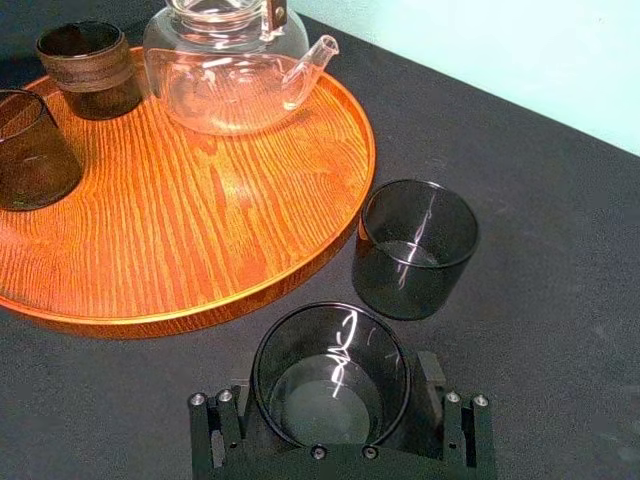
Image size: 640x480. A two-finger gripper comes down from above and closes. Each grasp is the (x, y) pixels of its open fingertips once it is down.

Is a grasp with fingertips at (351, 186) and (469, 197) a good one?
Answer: No

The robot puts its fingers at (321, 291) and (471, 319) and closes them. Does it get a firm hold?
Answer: No

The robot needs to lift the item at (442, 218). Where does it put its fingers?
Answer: [[341, 227], [483, 271]]

